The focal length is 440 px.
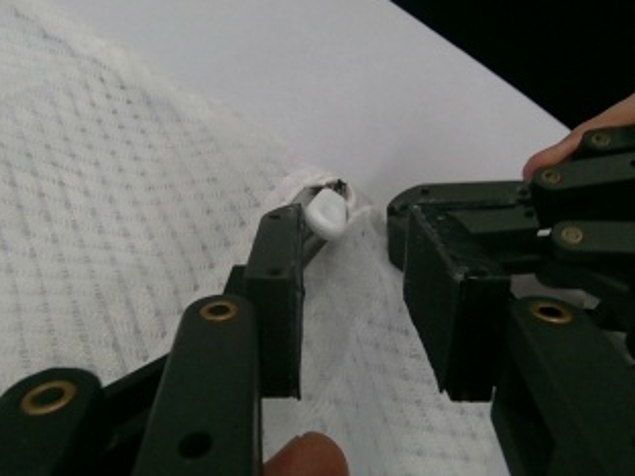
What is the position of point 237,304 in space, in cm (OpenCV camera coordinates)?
(-1.4, 1.1, 7.5)

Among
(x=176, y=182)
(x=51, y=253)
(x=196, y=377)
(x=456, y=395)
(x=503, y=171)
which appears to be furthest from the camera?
(x=503, y=171)

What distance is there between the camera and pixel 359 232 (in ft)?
0.543

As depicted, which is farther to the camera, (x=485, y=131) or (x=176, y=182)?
(x=485, y=131)

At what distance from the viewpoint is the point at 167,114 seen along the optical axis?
0.174 meters

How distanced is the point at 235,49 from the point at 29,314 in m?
0.153

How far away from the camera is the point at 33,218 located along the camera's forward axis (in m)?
0.131

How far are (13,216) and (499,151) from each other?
24.0 centimetres

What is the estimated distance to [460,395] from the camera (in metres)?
0.080

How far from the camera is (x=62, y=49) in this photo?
0.557ft

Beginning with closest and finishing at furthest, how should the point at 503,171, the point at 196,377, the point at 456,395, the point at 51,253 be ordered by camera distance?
the point at 196,377, the point at 456,395, the point at 51,253, the point at 503,171

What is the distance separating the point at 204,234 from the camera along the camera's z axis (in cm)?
15.0

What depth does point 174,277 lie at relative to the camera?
0.454ft

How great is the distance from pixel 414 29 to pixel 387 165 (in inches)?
5.74

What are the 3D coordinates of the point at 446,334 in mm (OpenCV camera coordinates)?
(23, 17, 78)

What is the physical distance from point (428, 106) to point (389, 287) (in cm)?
13.7

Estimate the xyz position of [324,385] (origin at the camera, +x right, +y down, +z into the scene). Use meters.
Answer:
(0.002, 0.042, 0.126)

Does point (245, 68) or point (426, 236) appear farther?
point (245, 68)

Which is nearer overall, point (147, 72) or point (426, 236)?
point (426, 236)

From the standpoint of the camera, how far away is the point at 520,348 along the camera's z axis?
0.068 metres

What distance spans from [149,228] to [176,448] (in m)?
0.107

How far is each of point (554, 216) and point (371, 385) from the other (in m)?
0.076

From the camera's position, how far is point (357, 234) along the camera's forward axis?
6.50 inches
